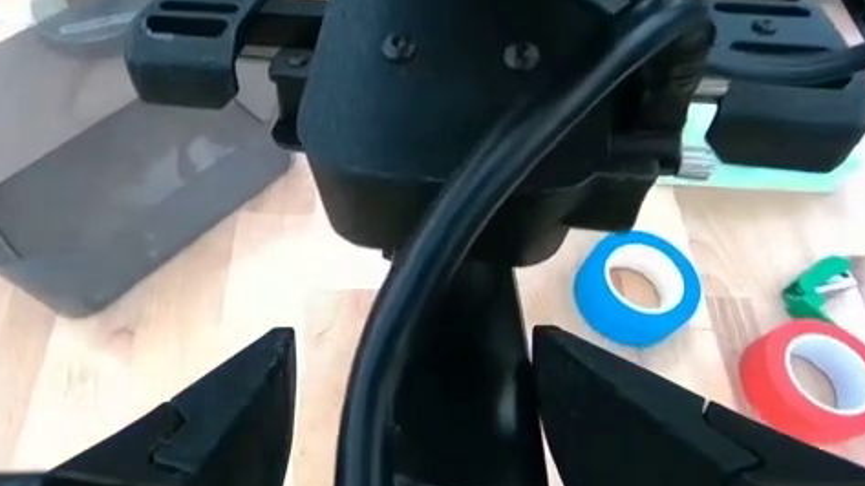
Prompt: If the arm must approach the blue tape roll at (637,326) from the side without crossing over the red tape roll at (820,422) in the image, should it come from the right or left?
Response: Left.

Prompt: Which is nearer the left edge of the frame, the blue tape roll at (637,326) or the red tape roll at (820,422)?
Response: The blue tape roll.

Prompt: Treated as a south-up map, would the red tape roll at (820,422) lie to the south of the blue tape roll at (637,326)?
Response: No.

